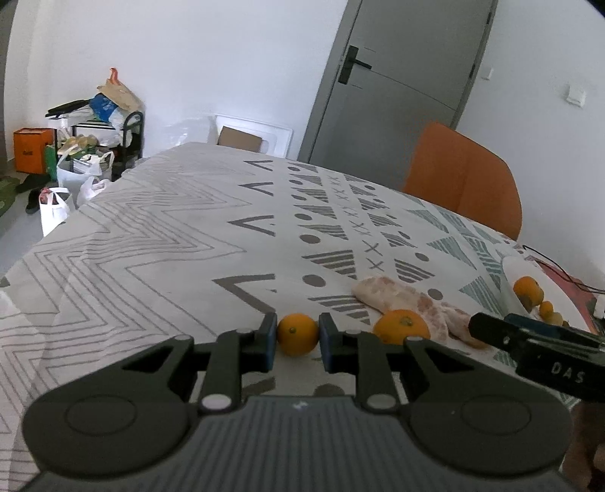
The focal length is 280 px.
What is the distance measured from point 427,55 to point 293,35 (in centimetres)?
79.3

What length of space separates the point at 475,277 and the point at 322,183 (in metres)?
0.248

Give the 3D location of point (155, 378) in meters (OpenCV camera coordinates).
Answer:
(-0.039, 0.034, 0.063)

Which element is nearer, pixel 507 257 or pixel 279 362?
pixel 279 362

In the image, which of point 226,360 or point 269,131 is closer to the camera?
point 226,360

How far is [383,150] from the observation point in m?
1.601

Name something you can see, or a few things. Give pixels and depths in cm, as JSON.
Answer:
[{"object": "desk", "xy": [151, 242], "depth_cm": 20.0}, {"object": "larger orange", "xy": [402, 326], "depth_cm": 16.7}]

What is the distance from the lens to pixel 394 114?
1.469 m

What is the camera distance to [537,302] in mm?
273

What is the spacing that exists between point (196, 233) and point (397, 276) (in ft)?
0.622

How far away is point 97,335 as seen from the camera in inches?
4.97

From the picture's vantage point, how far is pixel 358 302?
216 millimetres

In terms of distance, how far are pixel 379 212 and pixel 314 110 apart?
133.9 centimetres

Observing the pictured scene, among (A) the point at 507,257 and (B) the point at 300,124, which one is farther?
(B) the point at 300,124

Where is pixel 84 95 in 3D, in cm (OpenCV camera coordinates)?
(-146.0, -106.4, 125.0)

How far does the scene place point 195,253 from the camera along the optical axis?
0.207 meters

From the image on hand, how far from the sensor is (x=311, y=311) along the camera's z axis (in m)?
0.195

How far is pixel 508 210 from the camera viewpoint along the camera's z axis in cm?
71.8
